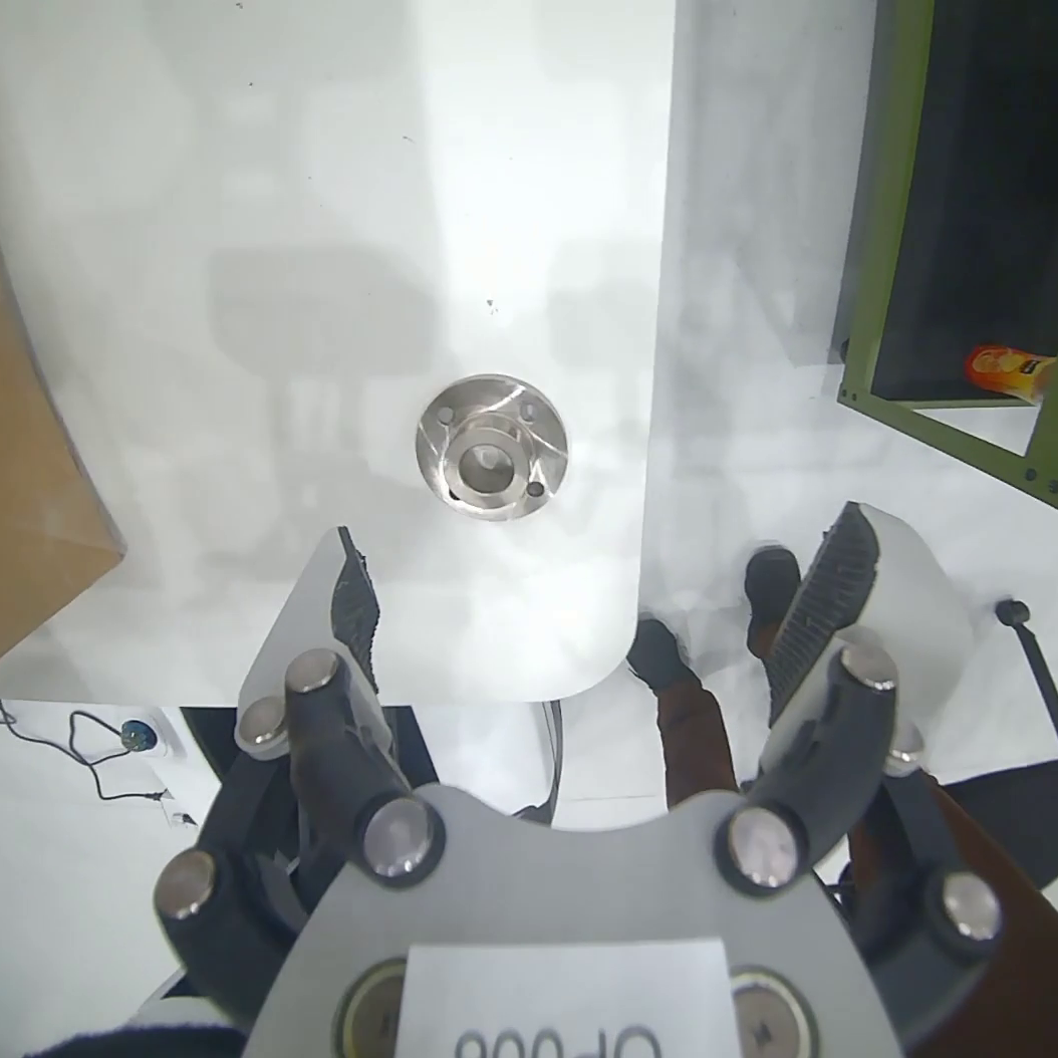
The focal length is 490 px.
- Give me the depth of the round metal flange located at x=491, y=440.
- 17.4 centimeters
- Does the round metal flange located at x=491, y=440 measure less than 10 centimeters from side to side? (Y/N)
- Y
